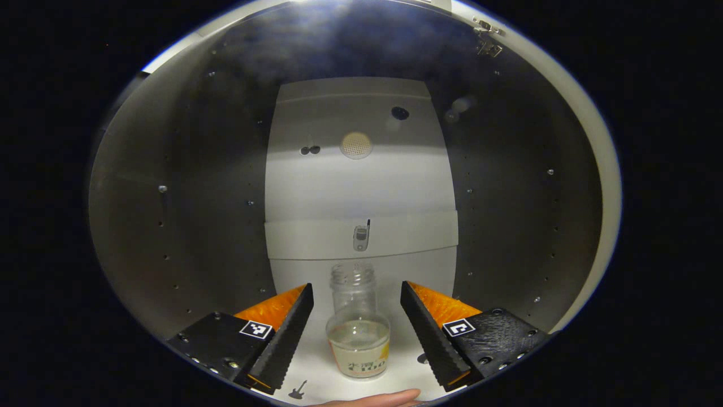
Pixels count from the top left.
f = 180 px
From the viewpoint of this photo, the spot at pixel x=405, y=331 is 28 cm away.
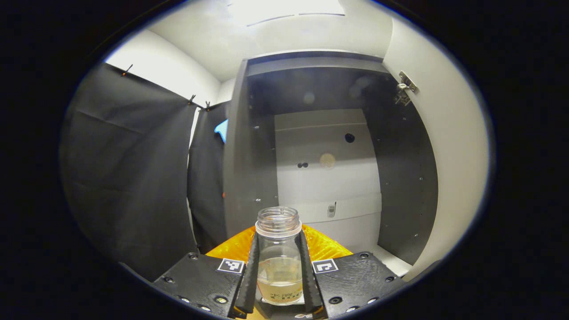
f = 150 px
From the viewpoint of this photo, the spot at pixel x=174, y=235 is 49 cm away.
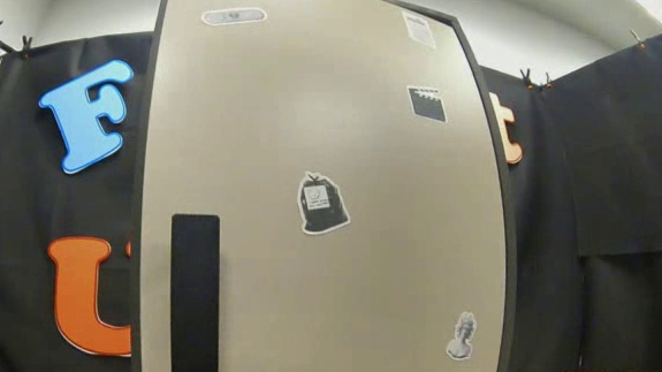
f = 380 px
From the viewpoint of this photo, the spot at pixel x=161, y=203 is 23 cm away.
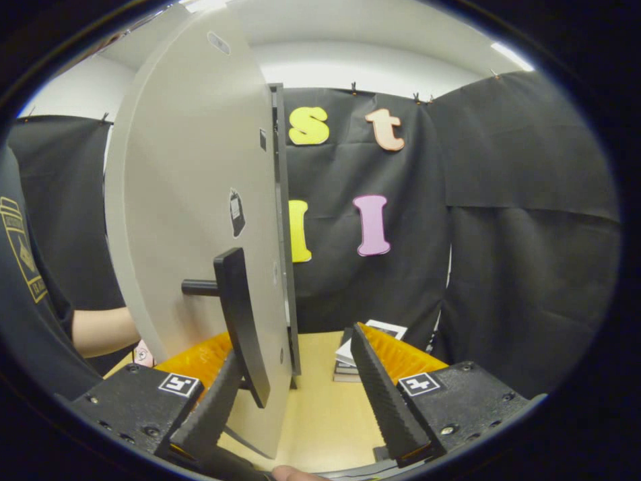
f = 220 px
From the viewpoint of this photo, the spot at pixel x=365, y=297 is 92 cm away.
